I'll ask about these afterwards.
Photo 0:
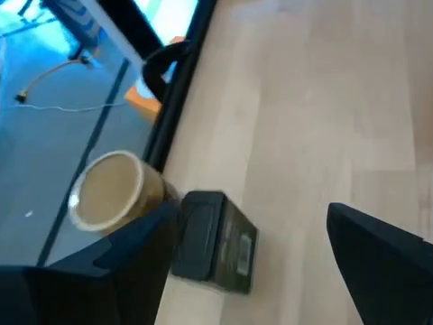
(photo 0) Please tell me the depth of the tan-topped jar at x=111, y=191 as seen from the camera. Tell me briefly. About 189 mm.
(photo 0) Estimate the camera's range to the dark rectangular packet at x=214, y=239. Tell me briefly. 178 mm, roughly.
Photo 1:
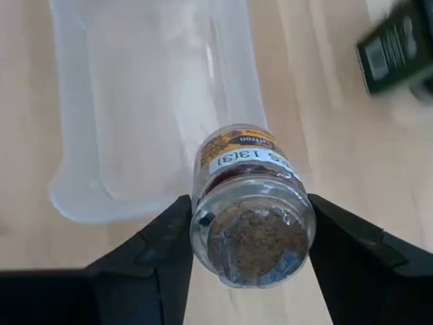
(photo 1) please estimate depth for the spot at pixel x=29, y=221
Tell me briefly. Roughly 248 mm.
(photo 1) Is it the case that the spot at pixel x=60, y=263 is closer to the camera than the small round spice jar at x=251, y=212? nope
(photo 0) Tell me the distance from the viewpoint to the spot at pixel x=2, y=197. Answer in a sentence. Its depth is about 1884 mm.
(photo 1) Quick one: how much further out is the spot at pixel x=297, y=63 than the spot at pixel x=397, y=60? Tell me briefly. 40 mm farther.
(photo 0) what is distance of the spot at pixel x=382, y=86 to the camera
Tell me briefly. 273 mm, roughly.
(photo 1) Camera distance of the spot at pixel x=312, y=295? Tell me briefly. About 261 mm from the camera.
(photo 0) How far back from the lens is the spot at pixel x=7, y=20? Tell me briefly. Approximately 3388 mm.
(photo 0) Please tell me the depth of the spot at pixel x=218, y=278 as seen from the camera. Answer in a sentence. It's roughly 178 mm from the lens.
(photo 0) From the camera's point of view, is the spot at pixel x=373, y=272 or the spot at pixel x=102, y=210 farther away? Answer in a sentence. That would be the spot at pixel x=102, y=210.
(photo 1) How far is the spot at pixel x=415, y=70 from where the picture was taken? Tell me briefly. About 230 mm.
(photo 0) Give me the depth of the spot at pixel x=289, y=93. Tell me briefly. About 311 mm.
